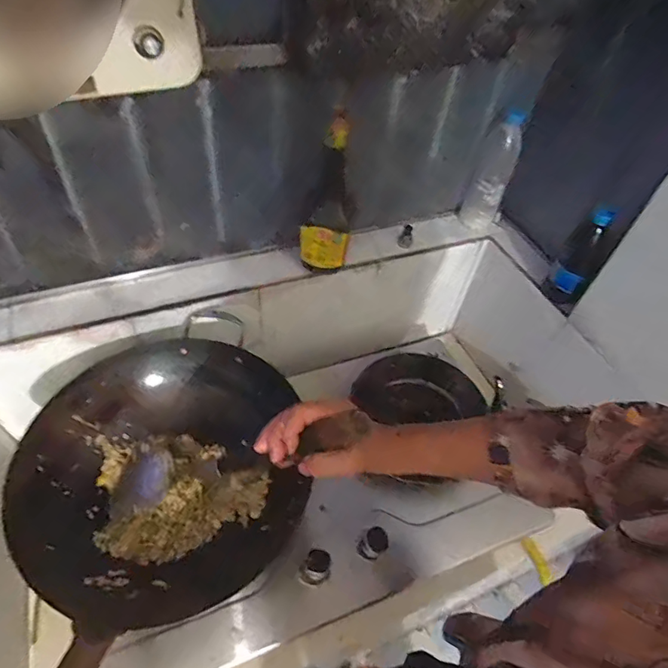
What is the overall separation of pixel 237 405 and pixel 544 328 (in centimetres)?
53.5

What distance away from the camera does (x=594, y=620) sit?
257 mm

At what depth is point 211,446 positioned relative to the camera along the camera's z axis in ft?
2.357

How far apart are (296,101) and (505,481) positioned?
53.4cm

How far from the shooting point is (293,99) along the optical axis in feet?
2.079

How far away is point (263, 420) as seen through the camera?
2.471ft

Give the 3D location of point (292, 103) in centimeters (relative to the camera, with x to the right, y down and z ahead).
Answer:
(-5.6, -31.1, 63.9)

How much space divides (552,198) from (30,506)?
1.208 metres

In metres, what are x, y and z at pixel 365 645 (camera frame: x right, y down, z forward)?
(0.080, 0.781, 1.187)

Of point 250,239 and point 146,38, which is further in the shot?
point 250,239

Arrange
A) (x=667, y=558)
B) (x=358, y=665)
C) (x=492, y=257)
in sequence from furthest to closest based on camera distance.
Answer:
(x=358, y=665) → (x=492, y=257) → (x=667, y=558)

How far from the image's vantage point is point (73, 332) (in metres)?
0.705

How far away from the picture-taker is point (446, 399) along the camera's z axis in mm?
882

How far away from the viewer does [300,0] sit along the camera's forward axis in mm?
534

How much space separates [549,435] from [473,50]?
0.513 metres

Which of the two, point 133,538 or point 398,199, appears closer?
point 133,538

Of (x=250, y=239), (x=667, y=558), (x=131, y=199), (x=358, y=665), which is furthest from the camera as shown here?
(x=358, y=665)

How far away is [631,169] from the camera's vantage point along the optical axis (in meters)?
1.054

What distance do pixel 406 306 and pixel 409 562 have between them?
47.7 centimetres

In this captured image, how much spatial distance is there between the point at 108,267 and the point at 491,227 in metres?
0.684

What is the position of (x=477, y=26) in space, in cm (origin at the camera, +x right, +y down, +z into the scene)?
(18.3, -39.4, 60.7)

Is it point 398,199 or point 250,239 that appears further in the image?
point 398,199

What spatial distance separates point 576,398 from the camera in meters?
0.863
